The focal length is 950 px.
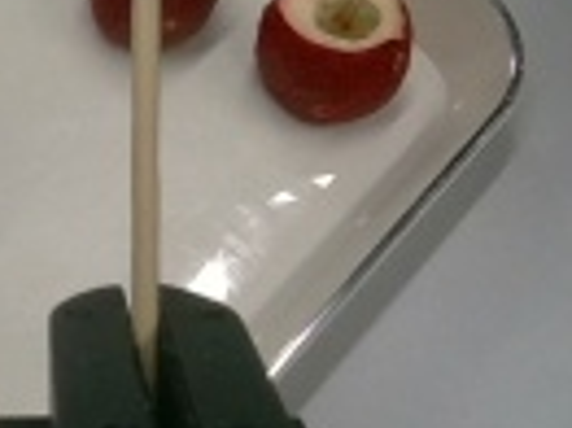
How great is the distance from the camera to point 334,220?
0.197 meters

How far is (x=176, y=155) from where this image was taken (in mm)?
198

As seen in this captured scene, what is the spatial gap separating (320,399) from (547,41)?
4.20 inches

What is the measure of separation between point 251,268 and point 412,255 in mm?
33

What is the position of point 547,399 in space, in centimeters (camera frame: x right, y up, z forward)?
(4.6, -3.4, 18.6)

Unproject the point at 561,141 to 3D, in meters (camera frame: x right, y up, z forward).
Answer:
(0.055, 0.014, 0.222)

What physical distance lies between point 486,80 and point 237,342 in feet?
0.439

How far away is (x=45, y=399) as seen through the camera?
0.532 feet

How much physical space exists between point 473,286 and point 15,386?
3.56 inches

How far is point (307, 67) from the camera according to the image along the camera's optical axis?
0.195 meters

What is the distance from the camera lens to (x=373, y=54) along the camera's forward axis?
195 mm

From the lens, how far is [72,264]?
7.05 inches

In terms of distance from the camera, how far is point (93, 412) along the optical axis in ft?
0.260

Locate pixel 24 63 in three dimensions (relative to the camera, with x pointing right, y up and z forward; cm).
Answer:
(-5.7, 3.3, 20.4)

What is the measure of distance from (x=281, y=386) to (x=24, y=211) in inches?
2.37

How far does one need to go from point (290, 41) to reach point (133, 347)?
0.114m

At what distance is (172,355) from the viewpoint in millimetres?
90

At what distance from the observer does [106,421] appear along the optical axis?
0.257 ft
